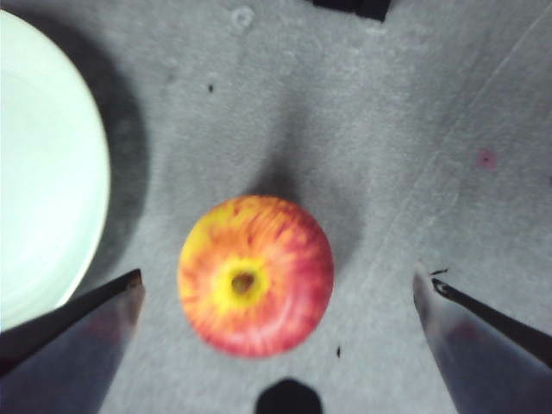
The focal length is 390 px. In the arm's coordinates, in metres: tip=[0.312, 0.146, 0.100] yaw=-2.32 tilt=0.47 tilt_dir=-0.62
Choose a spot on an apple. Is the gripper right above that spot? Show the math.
Apple: pixel (255, 274)
Spot straight below the gripper: (285, 275)
Gap right in the picture ≈ -0.012 m
Gap up in the picture ≈ 0.000 m
Picture right, in the arm's axes = (cos(yaw), sin(yaw)) = (cos(-2.32), sin(-2.32)) = (-0.681, -0.732)
Picture up, in the arm's axes = (-sin(yaw), cos(yaw)) = (0.732, -0.681)
Move = gap right × picture right + gap up × picture up = -0.012 × (-0.681, -0.732) + 0.000 × (0.732, -0.681) = (0.008, 0.009) m
New position = tip + move = (0.312, 0.146) + (0.008, 0.009) = (0.320, 0.155) m
Distance to move = √(0.008² + 0.009²) = 0.012 m
Lined up (within 0.02 m)? 0.012 < 0.02, so yes
